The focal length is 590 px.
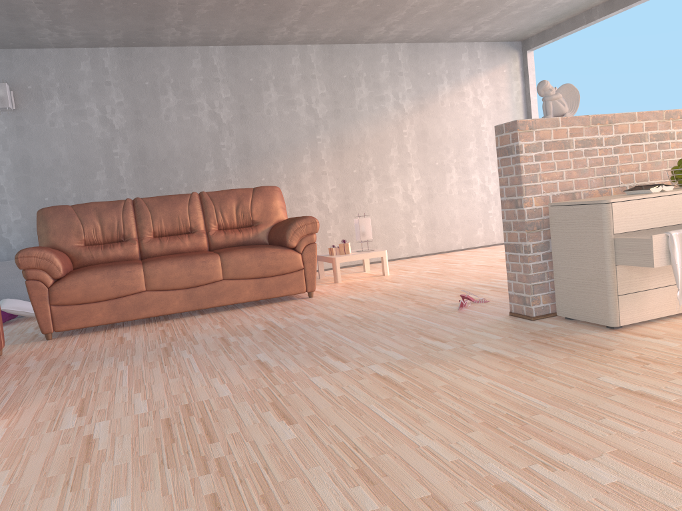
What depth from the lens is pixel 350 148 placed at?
6617 mm

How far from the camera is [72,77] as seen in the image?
18.5ft

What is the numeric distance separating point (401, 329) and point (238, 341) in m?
0.94

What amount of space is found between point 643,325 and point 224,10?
4114mm

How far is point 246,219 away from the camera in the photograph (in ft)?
17.1

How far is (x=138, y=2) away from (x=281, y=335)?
3009mm

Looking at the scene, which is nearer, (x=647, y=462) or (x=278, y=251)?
(x=647, y=462)

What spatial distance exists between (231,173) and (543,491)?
525cm

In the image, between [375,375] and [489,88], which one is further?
[489,88]

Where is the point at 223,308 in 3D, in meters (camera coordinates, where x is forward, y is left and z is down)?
(4.69, 0.93, 0.42)

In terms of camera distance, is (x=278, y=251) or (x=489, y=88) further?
(x=489, y=88)

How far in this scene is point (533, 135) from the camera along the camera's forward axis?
3.08 m

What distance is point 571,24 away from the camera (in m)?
6.49

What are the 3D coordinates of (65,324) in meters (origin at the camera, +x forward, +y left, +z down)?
(4.13, 1.92, 0.48)

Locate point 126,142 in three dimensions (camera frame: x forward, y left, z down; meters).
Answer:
(5.83, 2.11, -1.11)

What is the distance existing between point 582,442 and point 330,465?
704 millimetres

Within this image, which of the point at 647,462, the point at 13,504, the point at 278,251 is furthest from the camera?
the point at 278,251

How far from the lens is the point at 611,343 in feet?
8.38

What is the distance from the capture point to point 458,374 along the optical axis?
2350mm

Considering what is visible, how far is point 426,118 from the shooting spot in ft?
22.7

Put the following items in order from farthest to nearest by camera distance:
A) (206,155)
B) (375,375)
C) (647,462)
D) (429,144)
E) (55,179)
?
(429,144)
(206,155)
(55,179)
(375,375)
(647,462)

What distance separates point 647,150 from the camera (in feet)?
11.0

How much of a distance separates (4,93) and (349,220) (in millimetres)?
3555
